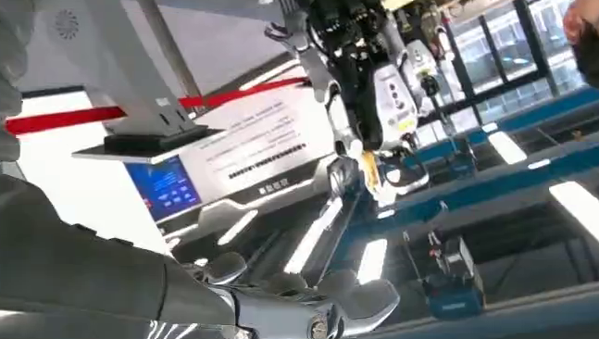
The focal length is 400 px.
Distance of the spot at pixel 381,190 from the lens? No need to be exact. 212 cm
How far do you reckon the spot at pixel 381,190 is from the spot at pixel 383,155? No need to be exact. 18 cm
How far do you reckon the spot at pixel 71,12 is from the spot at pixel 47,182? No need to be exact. 231 cm
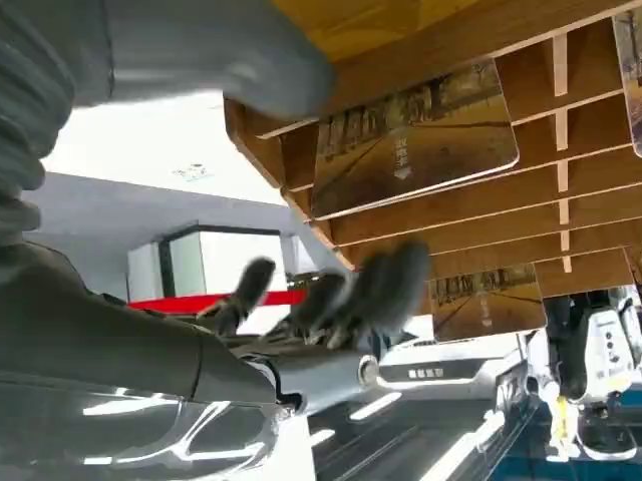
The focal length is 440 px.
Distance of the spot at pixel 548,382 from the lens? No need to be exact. 181 cm
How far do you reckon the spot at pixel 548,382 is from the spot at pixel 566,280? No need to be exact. 189 cm
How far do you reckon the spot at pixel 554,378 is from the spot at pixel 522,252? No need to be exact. 193 cm
